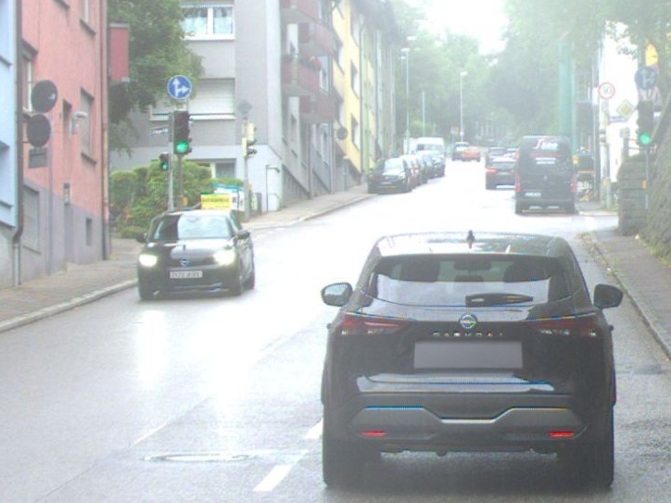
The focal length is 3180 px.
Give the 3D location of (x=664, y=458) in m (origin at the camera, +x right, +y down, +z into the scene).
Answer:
(2.37, 1.48, 22.82)

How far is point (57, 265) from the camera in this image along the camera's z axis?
192 ft

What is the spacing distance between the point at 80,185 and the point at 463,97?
4285 centimetres

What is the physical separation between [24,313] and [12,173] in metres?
6.14

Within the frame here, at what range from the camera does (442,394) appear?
18764 millimetres

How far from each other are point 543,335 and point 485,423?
24.6 inches

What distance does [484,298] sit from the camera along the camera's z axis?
1877 cm

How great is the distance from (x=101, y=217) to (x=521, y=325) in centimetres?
4644

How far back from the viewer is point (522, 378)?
18.7m

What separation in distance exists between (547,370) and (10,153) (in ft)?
117

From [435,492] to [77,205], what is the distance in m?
42.6

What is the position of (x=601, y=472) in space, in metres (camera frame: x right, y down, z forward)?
(1.58, 1.31, 18.78)

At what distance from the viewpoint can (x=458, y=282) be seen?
18.8 meters

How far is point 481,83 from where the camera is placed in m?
18.8

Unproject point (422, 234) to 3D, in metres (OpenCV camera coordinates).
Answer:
(0.51, -0.10, 18.83)

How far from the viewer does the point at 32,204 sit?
55114 mm

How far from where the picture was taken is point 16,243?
5377 cm

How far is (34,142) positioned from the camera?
182 feet
